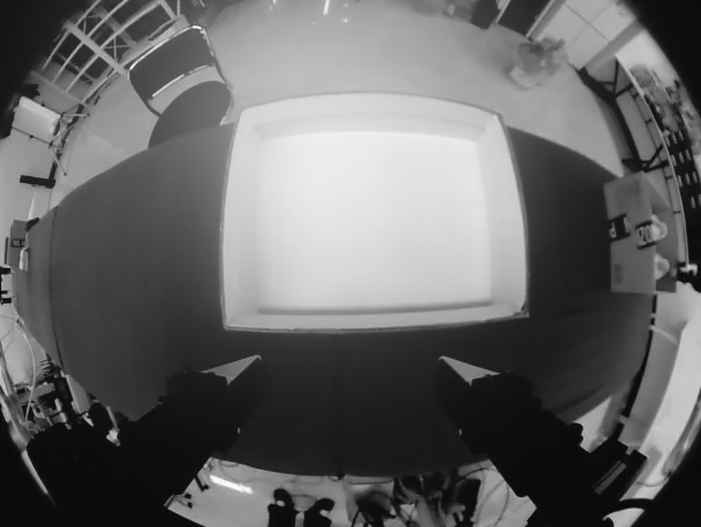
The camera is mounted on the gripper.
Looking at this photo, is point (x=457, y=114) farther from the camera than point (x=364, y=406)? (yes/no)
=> no
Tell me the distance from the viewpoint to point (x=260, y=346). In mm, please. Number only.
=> 348
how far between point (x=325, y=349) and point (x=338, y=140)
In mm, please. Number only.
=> 325
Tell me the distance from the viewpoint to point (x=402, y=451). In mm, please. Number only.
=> 340
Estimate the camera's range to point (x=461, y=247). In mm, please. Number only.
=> 348
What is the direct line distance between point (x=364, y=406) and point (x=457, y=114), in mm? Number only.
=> 464
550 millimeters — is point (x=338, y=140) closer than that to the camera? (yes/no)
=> yes
